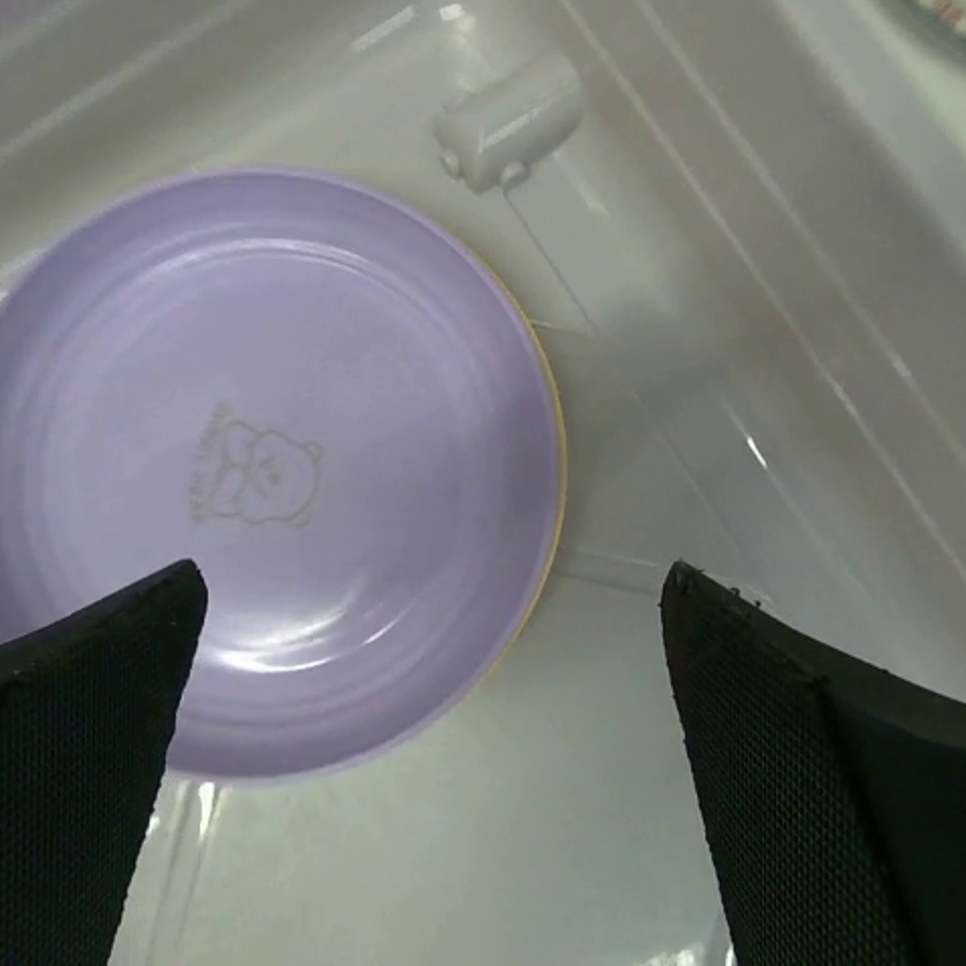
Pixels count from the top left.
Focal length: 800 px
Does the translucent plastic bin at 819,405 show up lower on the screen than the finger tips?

No.

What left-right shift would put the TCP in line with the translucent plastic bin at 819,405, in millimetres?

Should be 122 millimetres to the right.

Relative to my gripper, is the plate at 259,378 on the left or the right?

It's left for the plate at 259,378.

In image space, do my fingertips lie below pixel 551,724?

No.

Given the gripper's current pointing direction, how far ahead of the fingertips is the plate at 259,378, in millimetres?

About 128 millimetres, forward only.

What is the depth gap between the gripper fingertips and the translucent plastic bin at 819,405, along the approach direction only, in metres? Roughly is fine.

0.10 metres forward.

